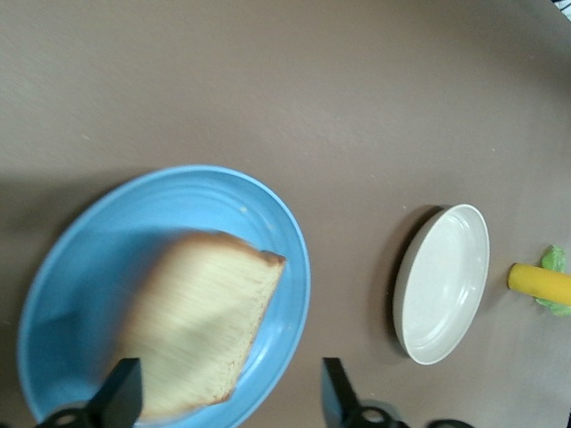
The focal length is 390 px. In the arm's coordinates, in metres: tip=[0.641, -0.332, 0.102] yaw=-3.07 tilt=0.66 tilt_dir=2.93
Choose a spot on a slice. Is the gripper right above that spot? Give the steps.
Slice: at (201, 302)
Going straight down, the gripper lands at: (175, 321)
Error right in the picture ~ 0.014 m
Error up in the picture ~ 0.009 m
Picture right, in the arm's axes = (cos(yaw), sin(yaw)) = (cos(-3.07), sin(-3.07)) = (-0.997, -0.072)
Picture up, in the arm's axes = (-sin(yaw), cos(yaw)) = (0.072, -0.997)
Move = error right * picture right + error up * picture up = 0.014 * (-0.997, -0.072) + 0.009 * (0.072, -0.997) = (-0.013, -0.010) m
New position = tip + move = (0.641, -0.332) + (-0.013, -0.010) = (0.628, -0.342) m
Distance to move = sqrt((-0.013)**2 + (-0.010)**2) = 0.016 m
Lined up (within 0.02 m)? 0.016 < 0.02, so yes
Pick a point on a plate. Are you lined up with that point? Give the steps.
Plate: at (442, 277)
Going straight down, the gripper lands at: (175, 321)
Error right in the picture ~ 0.387 m
Error up in the picture ~ -0.090 m, after correcting for the viewing angle (in raw pixels, the point is above the landing spot)
Picture right, in the arm's axes = (cos(yaw), sin(yaw)) = (cos(-3.07), sin(-3.07)) = (-0.997, -0.072)
Picture up, in the arm's axes = (-sin(yaw), cos(yaw)) = (0.072, -0.997)
Move = error right * picture right + error up * picture up = 0.387 * (-0.997, -0.072) + (-0.090) * (0.072, -0.997) = (-0.392, 0.062) m
New position = tip + move = (0.641, -0.332) + (-0.392, 0.062) = (0.249, -0.270) m
Distance to move = sqrt((-0.392)**2 + 0.062**2) = 0.397 m
Lined up (within 0.02 m)? 0.397 >= 0.02, so no
